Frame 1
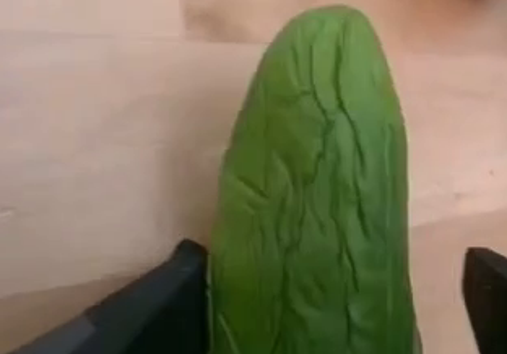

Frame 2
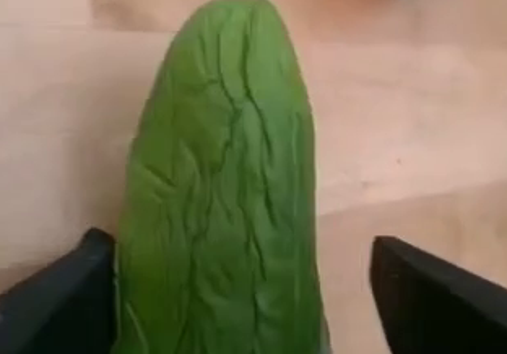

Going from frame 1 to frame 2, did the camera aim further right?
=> yes
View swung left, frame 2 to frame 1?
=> yes
